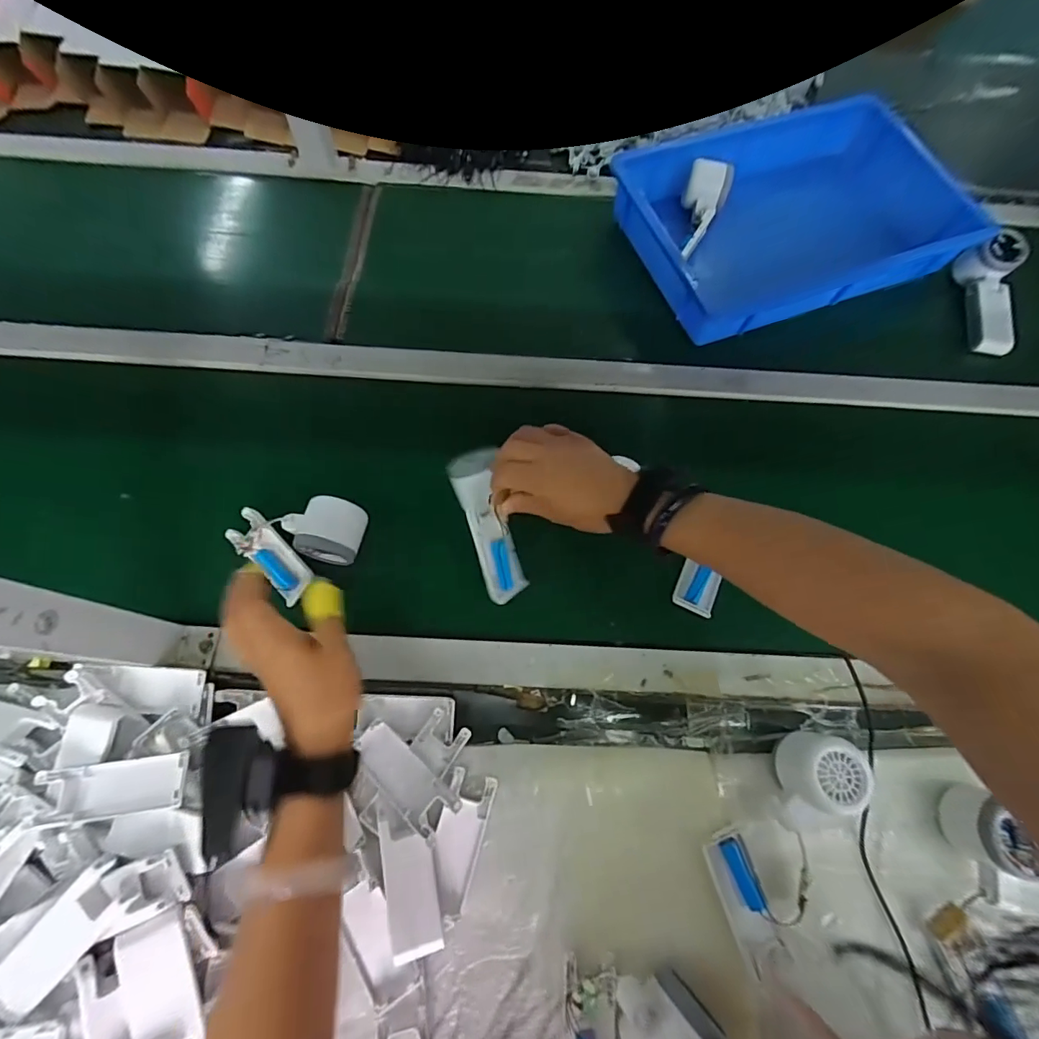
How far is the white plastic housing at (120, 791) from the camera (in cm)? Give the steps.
Opposite edges: (35, 783), (188, 758)
Real span ≈ 12.4 cm
Span in the image = √((188 − 35)² + (783 − 758)²) = 155 px
Focal length ≈ 480 px
Distance = focal length × real span / span in the image = 480 × 12.4 / 155 = 38.4 cm
